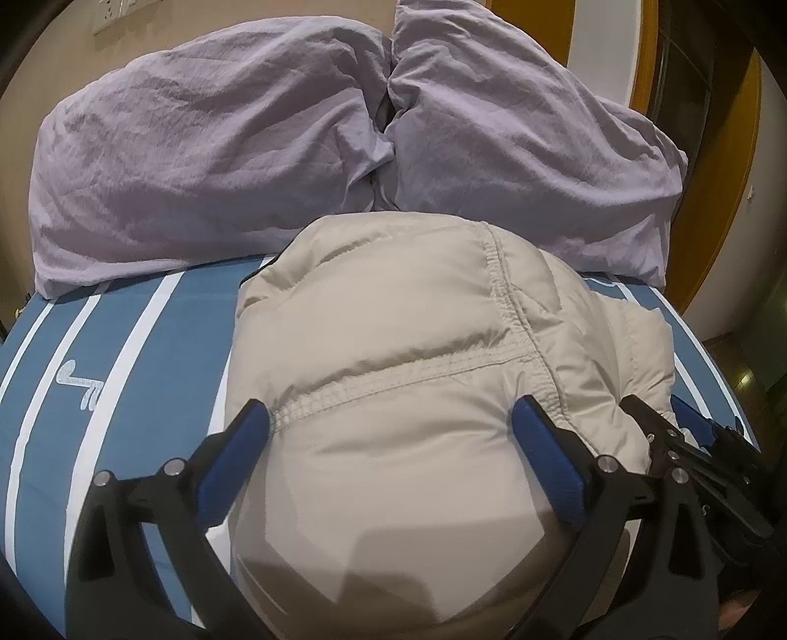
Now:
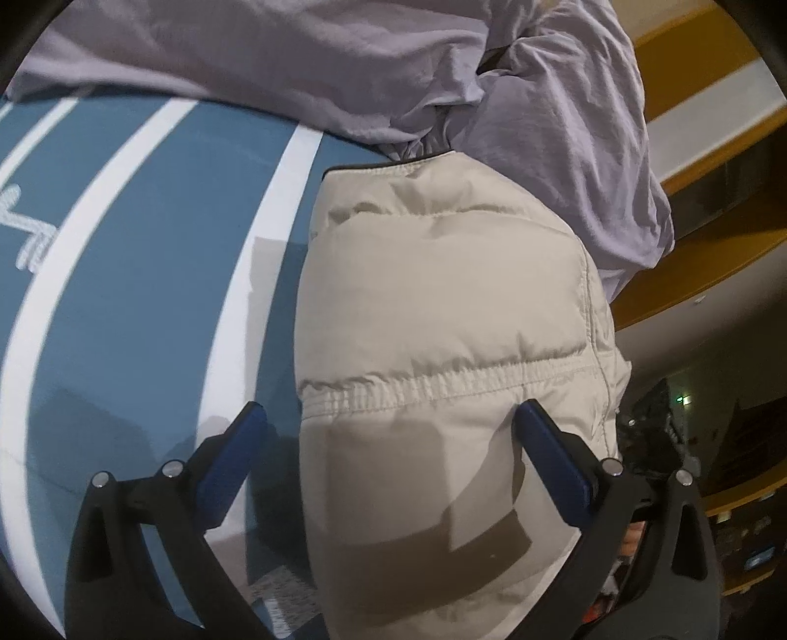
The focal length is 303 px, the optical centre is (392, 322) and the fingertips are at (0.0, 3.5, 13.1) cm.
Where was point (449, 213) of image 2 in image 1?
[308, 274]
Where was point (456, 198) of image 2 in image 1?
[309, 260]
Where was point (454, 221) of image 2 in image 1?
[306, 279]
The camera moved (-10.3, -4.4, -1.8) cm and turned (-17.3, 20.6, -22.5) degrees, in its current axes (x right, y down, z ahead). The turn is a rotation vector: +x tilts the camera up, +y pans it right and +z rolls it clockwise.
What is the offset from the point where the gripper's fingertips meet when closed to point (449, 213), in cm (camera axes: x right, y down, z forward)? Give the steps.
In image 1: (308, 274)
Lens distortion: small
Without the rotation = (308, 274) rotated by (17.3, -20.6, 22.5) degrees = (209, 88)
Disparity in x = 209 − 449 = -240 px
Pixels from centre = 209 − 392 = -183 px
Depth = (focal length × move right − pixels from centre × move ahead) ÷ disparity = (303 × (-10.3) − (-183) × (-1.8)) ÷ (-240) = (-3120.9 − 329.4) ÷ (-240) = -3450.3 ÷ (-240) = 14.4 cm
Right of the camera ≈ 2.9 cm
Down from the camera ≈ -5.5 cm
Offset = (right, down, depth) − fingertips = (2.9, -5.5, 14.4) − (0.0, 3.5, 13.1) = (2.9, -9.0, 1.3) cm
Would the fingertips close on that exact spot? no
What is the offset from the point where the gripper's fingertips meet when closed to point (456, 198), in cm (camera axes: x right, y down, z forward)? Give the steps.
In image 1: (309, 260)
Lens distortion: small
Without the rotation = (309, 260) rotated by (17.3, -20.6, 22.5) degrees = (216, 69)
Disparity in x = 216 − 456 = -240 px
Pixels from centre = 216 − 392 = -176 px
Depth = (focal length × move right − pixels from centre × move ahead) ÷ disparity = (303 × (-10.3) − (-176) × (-1.8)) ÷ (-240) = (-3120.9 − 316.8) ÷ (-240) = -3437.7 ÷ (-240) = 14.3 cm
Right of the camera ≈ 3.3 cm
Down from the camera ≈ -6.3 cm
Offset = (right, down, depth) − fingertips = (3.3, -6.3, 14.3) − (0.0, 3.5, 13.1) = (3.3, -9.8, 1.2) cm
Would the fingertips close on that exact spot? no
